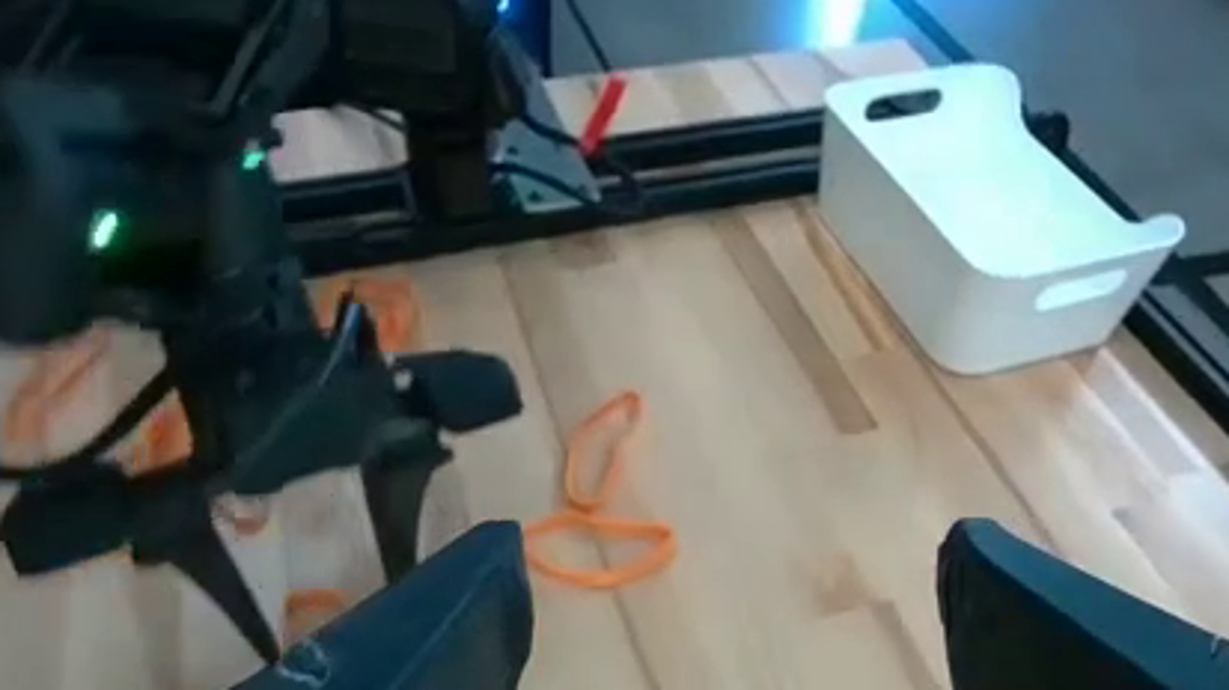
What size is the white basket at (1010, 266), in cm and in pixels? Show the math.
Actual span ≈ 22.3 cm
Opposite edges: (827, 91), (1109, 334)
Apparent span = √((1109 − 827)² + (334 − 91)²) = 372 px
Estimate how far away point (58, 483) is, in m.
0.327
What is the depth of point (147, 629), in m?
0.416
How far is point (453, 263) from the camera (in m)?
0.592
